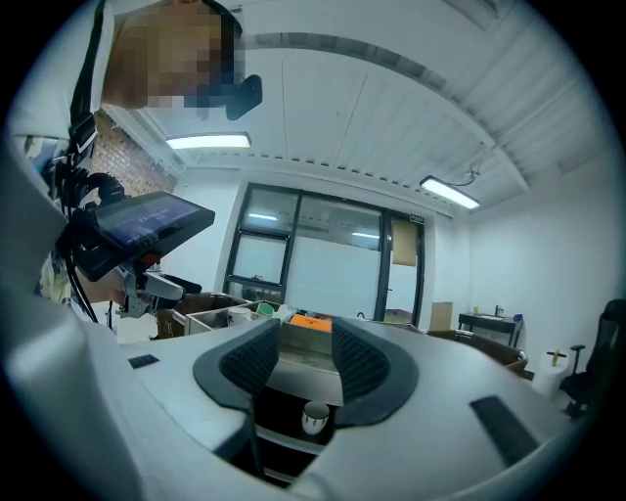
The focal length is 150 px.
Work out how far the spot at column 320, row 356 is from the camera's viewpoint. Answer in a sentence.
The spot at column 320, row 356 is at a depth of 41.2cm.
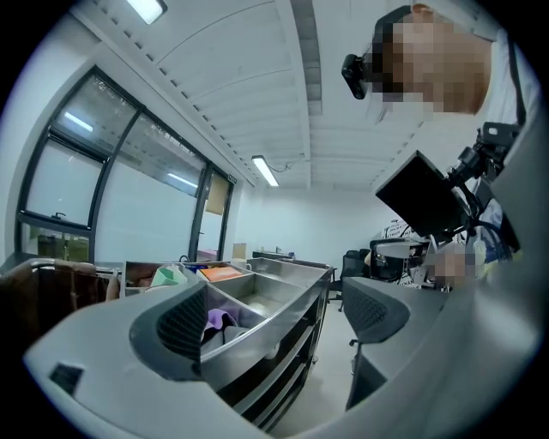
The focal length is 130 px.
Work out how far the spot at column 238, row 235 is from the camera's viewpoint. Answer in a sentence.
The spot at column 238, row 235 is at a depth of 315.4cm.
